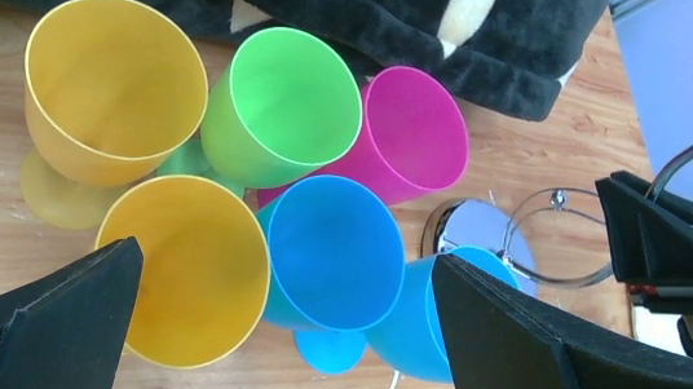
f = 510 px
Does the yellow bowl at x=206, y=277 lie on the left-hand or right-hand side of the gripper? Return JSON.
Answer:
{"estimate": "left"}
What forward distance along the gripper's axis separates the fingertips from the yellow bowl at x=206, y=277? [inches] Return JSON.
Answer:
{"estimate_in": 2.4}
